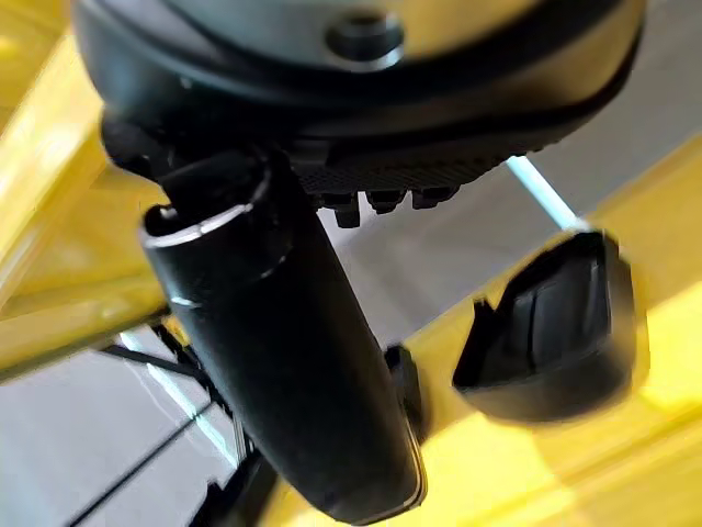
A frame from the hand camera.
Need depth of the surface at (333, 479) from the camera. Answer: 7.4 cm.
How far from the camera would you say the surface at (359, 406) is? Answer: 6.6 cm.
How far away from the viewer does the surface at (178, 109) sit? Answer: 5.0 cm.
